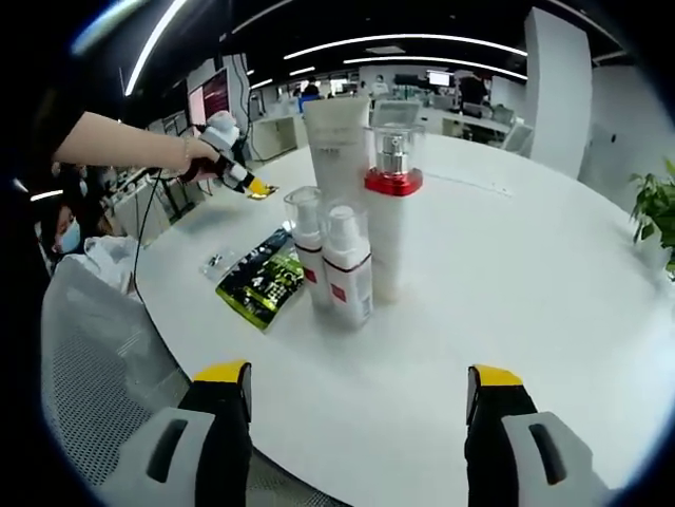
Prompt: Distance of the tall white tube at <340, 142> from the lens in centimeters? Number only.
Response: 15.5

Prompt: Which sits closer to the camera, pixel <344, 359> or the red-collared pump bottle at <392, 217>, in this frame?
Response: red-collared pump bottle at <392, 217>

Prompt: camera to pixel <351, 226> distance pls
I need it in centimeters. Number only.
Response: 13.7

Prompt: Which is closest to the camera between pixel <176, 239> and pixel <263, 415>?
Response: pixel <263, 415>

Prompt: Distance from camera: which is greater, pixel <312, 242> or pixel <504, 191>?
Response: pixel <504, 191>

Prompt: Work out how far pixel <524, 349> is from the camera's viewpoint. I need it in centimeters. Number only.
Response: 16.2

